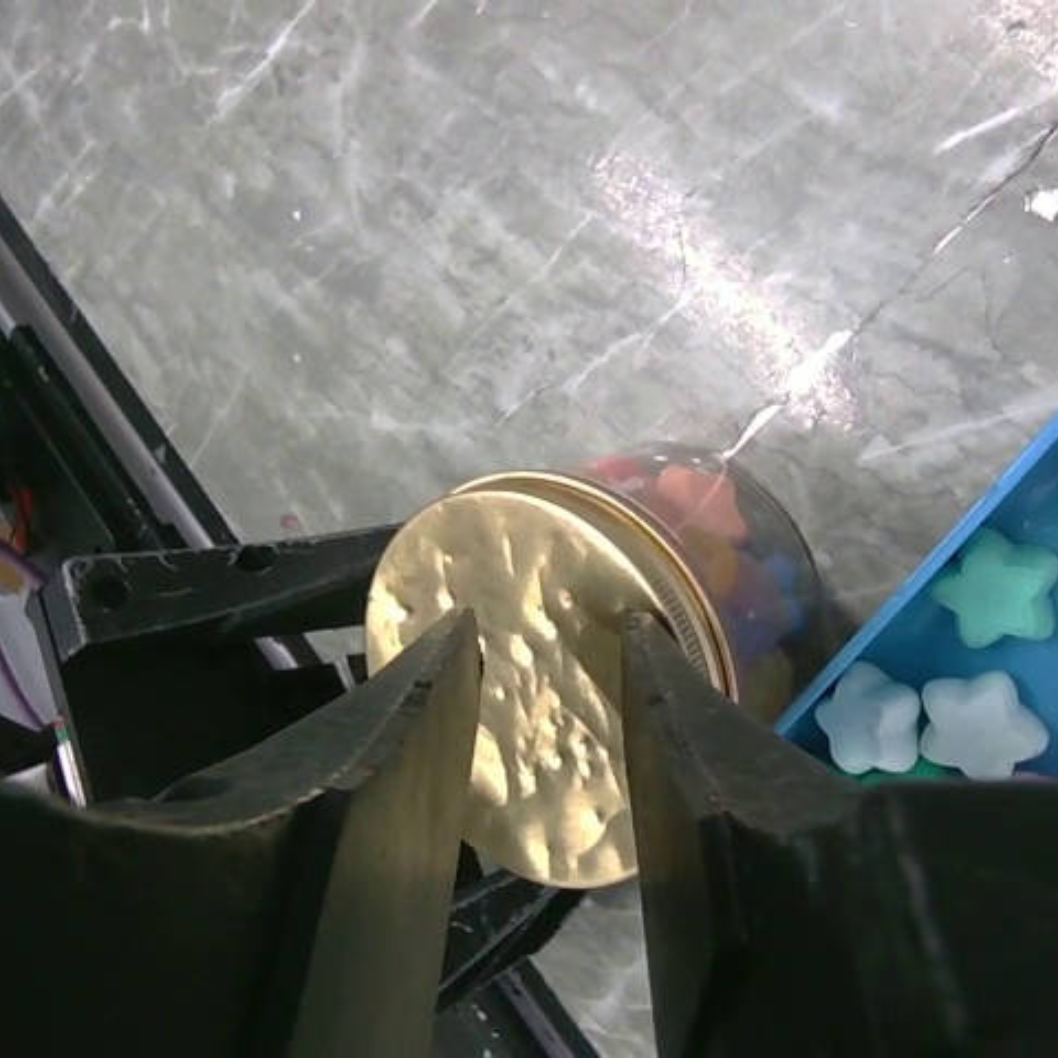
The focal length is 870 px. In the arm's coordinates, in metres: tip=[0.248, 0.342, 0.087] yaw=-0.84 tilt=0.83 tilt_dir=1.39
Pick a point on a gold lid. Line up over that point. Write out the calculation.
Gold lid: pixel (549, 563)
Spot straight below the gripper: (577, 615)
Offset right in the image ≈ -0.006 m
Offset up in the image ≈ 0.010 m
Image right, in the arm's axes = (cos(yaw), sin(yaw)) = (cos(-0.84), sin(-0.84)) = (0.667, -0.745)
Image up, in the arm's axes = (-sin(yaw), cos(yaw)) = (0.745, 0.667)
Move = offset right · image right + offset up · image up = -0.006 · (0.667, -0.745) + 0.010 · (0.745, 0.667) = (0.003, 0.011) m
New position = tip + move = (0.248, 0.342) + (0.003, 0.011) = (0.251, 0.353) m
Distance to move = √(0.003² + 0.011²) = 0.011 m
Lined up before moving (within 0.02 m)? 0.011 < 0.02, so yes
